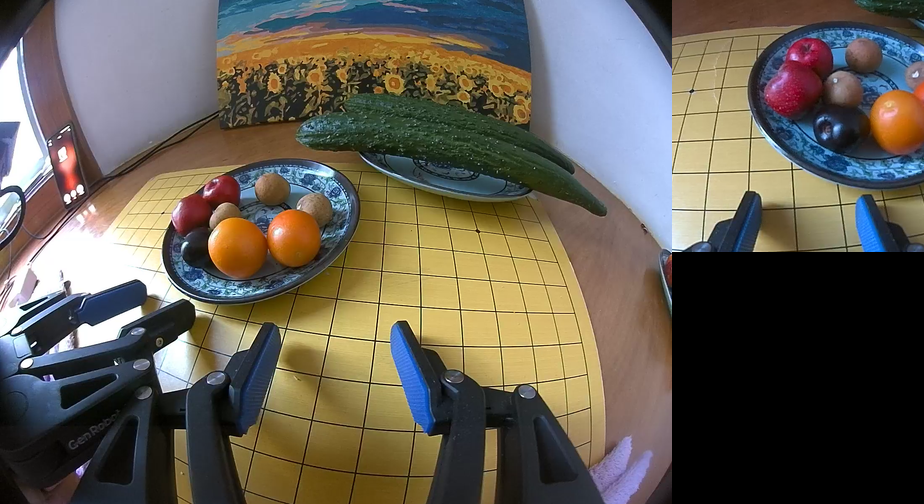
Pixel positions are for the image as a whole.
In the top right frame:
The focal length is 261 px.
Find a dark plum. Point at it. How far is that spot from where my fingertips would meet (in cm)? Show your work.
Where the fingertips would meet: pixel (806, 200), depth ≈ 13.1 cm
Dark plum: pixel (835, 128), depth ≈ 12.4 cm
Ahead = object depth - fingertip depth = 12.4 - 13.1 = -0.7 cm
Right of the fingertips ≈ 1.4 cm
Down from the fingertips ≈ -3.7 cm
Distance = sqrt(ahead^2 + right^2 + down^2) = sqrt((-0.7)^2 + 1.4^2 + (-3.7)^2) = 4.0 cm
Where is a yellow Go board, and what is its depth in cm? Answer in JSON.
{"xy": [681, 165], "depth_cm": 14.0}
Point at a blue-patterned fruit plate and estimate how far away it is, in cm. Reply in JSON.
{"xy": [801, 140], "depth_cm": 14.4}
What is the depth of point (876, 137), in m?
0.128
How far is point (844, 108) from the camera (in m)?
0.131
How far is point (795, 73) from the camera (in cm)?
13.6
